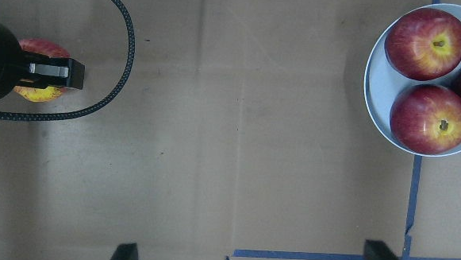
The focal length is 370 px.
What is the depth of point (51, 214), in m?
0.475
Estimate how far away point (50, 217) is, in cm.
47.6
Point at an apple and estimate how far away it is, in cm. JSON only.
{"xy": [424, 42], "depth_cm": 38.6}
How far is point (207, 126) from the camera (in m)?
0.465
